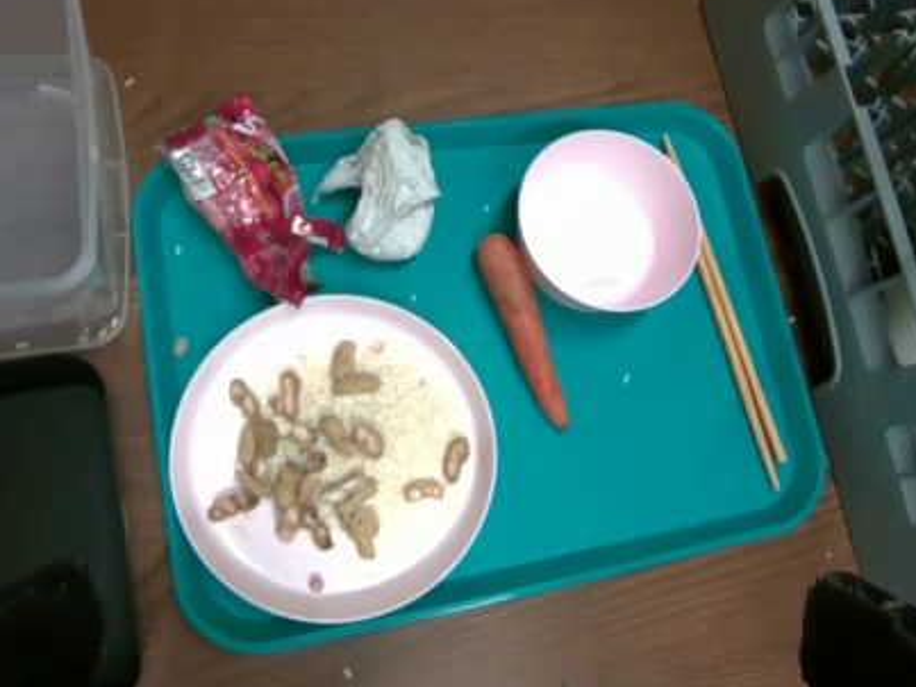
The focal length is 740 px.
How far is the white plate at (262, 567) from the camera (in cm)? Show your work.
True span ≈ 18.8 cm
Opposite edges: (332, 296), (332, 622)
Span in the image = 622 − 296 = 326 px
Distance from the camera = focal length × true span / span in the image = 740 × 18.8 / 326 = 42.7 cm
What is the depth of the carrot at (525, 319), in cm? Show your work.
True span ≈ 12.5 cm
Opposite edges: (490, 235), (568, 419)
Span in the image = √((568 − 490)² + (419 − 235)²) = 200 px
Distance from the camera = focal length × true span / span in the image = 740 × 12.5 / 200 = 46.2 cm
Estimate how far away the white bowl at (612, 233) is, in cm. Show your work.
True span ≈ 11.7 cm
Opposite edges: (519, 220), (698, 220)
Span in the image = 698 − 519 = 179 px
Distance from the camera = focal length × true span / span in the image = 740 × 11.7 / 179 = 48.4 cm
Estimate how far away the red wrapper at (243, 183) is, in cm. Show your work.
True span ≈ 11.4 cm
Opposite edges: (200, 123), (312, 280)
Span in the image = √((312 − 200)² + (280 − 123)²) = 193 px
Distance from the camera = focal length × true span / span in the image = 740 × 11.4 / 193 = 43.7 cm
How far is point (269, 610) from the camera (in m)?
0.405
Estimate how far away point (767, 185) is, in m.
0.528
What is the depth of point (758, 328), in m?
0.513
